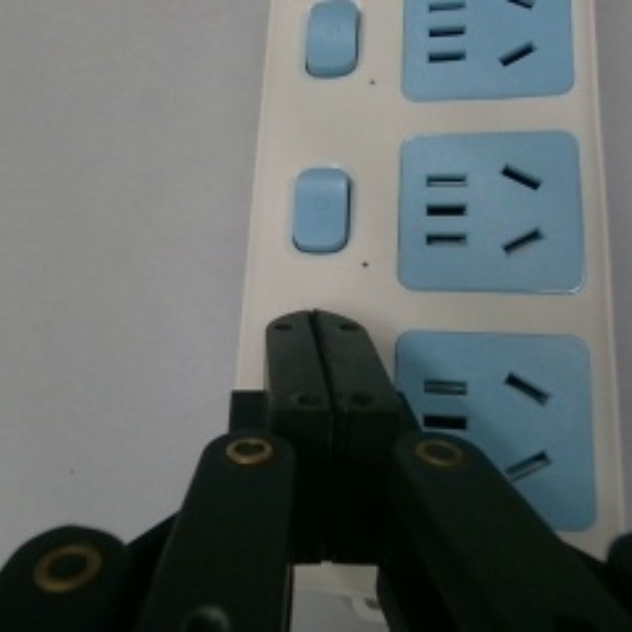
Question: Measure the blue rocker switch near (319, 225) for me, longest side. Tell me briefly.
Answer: It's about 18 mm long.

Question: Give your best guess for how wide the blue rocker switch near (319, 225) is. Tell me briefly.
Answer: Close to 11 mm.

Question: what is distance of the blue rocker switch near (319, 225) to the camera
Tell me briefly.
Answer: It's about 117 mm away.

